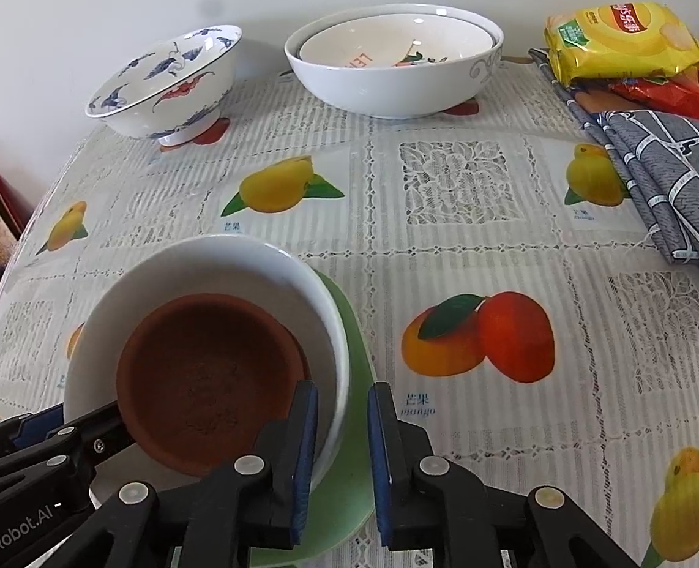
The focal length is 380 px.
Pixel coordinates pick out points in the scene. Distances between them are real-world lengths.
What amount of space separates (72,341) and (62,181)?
281 mm

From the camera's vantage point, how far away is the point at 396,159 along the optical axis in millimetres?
266

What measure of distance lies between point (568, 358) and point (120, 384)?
0.210 metres

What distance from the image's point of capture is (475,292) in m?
0.205

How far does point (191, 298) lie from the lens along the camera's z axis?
0.465ft

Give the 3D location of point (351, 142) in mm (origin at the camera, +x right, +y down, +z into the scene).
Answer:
(2, -114, 290)

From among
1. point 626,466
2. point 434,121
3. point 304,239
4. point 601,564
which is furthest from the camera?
point 434,121

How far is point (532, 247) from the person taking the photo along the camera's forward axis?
21.6 centimetres

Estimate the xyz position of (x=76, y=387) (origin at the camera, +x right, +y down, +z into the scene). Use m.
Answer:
(-0.116, 0.043, 0.124)

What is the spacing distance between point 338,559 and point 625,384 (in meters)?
0.173

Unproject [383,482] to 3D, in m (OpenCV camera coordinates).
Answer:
(0.008, 0.044, 0.076)

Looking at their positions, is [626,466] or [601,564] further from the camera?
[626,466]

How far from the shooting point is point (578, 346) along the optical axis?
0.579 ft

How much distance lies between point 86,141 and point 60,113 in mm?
94

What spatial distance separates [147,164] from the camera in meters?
0.338

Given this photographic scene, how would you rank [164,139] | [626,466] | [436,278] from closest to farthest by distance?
[626,466]
[436,278]
[164,139]

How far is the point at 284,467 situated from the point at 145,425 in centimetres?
6.9

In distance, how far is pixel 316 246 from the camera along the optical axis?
0.239 meters

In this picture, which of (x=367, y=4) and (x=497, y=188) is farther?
(x=367, y=4)

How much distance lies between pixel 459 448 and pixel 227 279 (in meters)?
0.132

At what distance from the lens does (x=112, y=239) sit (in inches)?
11.11

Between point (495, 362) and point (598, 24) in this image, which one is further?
point (598, 24)

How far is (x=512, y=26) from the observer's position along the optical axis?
0.353 m
